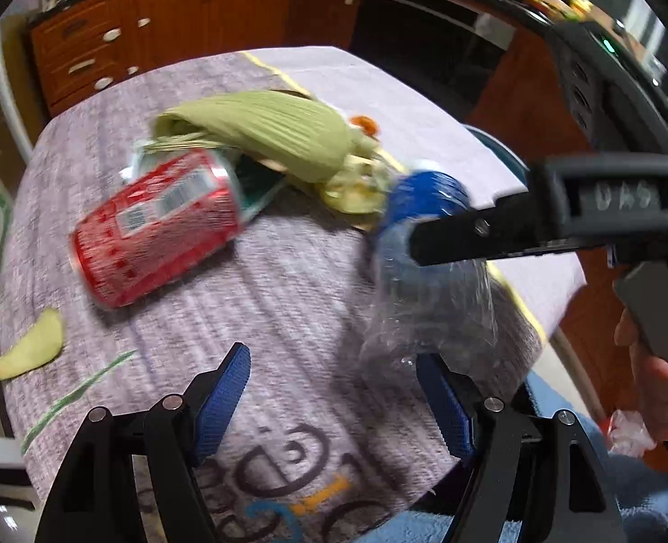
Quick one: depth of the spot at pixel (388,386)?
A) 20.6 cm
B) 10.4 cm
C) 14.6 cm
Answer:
C) 14.6 cm
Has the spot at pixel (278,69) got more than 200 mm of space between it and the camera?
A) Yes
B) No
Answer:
A) Yes
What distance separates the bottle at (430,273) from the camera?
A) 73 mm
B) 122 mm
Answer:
B) 122 mm
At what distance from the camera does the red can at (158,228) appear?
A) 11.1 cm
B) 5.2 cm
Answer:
A) 11.1 cm
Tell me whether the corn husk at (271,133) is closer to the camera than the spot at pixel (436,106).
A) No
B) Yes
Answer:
B) Yes
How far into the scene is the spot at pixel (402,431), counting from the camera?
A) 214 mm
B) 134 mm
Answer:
B) 134 mm
